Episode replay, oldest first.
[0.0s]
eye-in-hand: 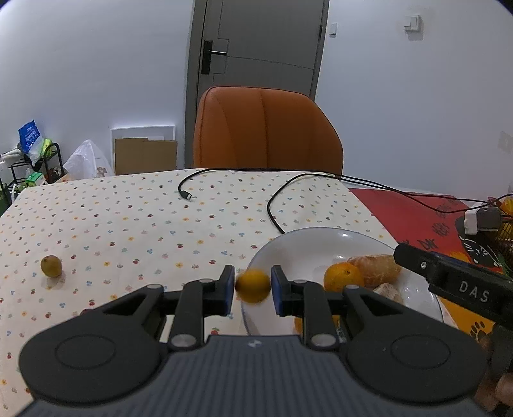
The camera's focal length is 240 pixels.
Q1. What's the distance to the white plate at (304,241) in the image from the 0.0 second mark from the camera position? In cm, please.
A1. 26.3 cm

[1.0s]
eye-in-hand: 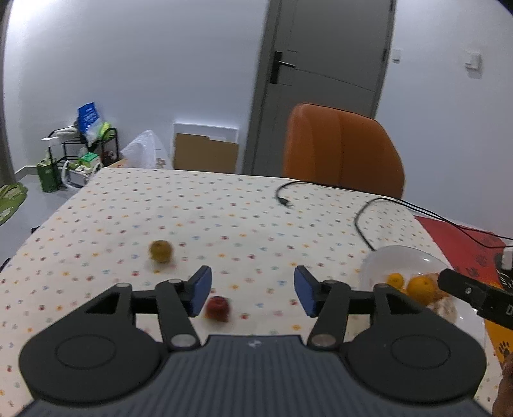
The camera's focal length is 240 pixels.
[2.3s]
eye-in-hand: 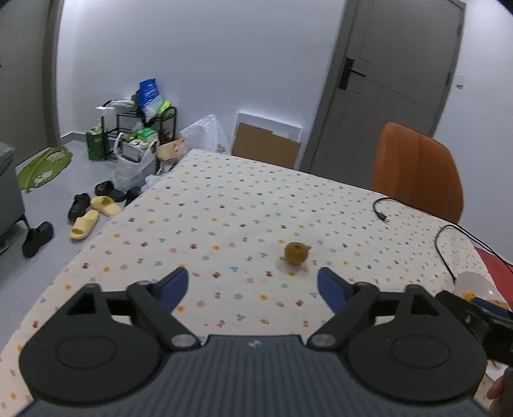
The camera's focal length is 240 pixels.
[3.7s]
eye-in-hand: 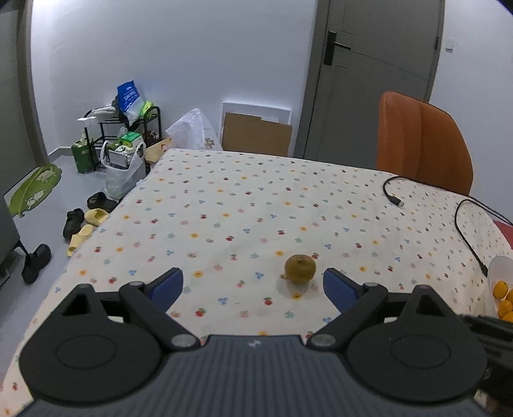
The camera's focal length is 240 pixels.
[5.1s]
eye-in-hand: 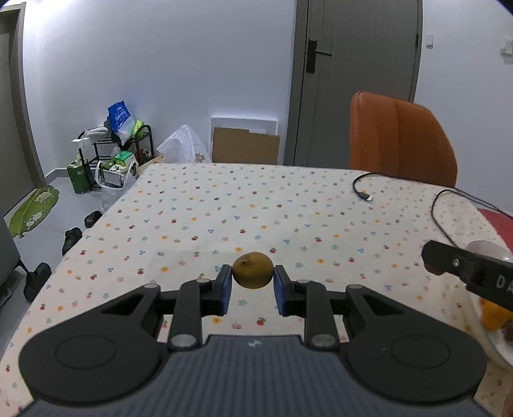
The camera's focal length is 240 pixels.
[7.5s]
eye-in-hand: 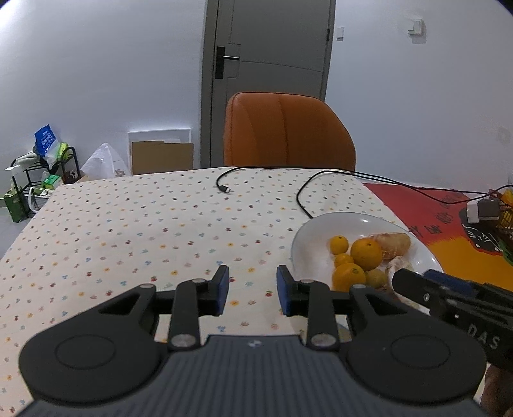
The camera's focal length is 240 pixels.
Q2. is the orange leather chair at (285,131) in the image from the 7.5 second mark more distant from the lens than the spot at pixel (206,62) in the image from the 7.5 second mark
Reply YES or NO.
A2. NO

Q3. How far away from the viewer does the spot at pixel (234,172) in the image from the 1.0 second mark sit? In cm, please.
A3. 166.4 cm

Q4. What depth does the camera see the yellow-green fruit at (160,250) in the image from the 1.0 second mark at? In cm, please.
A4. 25.4 cm

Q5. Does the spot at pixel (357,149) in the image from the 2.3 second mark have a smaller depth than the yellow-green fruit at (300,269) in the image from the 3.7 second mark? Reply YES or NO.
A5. NO

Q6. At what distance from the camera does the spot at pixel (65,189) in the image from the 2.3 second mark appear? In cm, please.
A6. 138.9 cm

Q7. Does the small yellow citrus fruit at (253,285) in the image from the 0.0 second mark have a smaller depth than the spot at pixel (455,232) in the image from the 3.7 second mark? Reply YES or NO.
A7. YES

